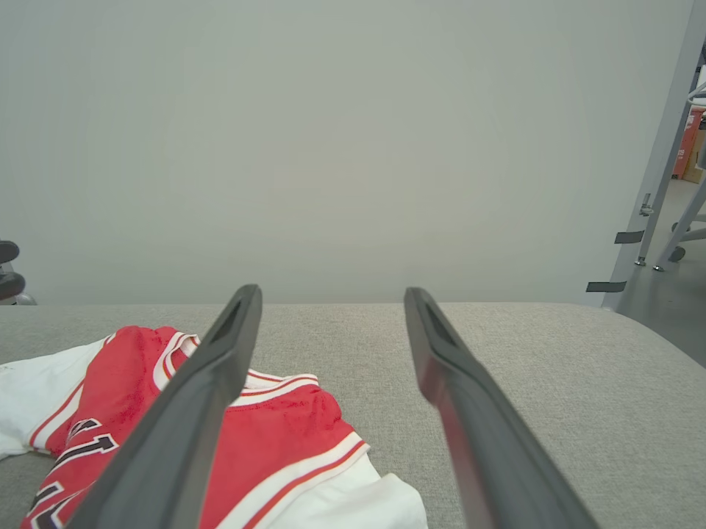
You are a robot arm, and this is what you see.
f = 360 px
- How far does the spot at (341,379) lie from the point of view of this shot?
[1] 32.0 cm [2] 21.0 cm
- 1
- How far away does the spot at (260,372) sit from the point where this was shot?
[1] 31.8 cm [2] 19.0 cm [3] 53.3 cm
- 1
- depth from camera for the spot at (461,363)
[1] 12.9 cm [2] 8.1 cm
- 2
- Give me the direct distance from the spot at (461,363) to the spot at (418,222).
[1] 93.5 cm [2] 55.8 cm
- 2
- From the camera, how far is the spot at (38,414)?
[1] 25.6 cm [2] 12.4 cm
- 1
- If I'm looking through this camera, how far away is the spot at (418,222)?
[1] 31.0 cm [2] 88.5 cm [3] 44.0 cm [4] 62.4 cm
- 4
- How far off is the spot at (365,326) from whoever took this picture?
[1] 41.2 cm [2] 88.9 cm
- 1
